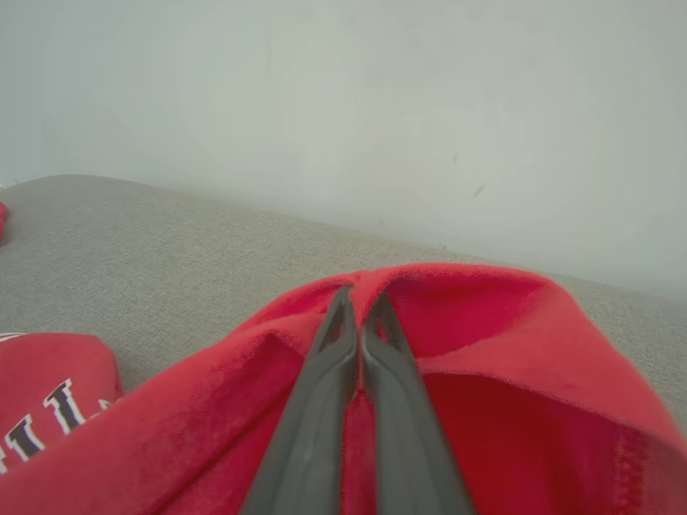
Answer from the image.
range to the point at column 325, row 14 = 40.6cm
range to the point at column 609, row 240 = 38.1cm
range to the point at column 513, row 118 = 37.2cm
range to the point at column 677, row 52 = 28.4cm
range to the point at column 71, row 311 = 26.9cm
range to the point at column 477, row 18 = 34.4cm
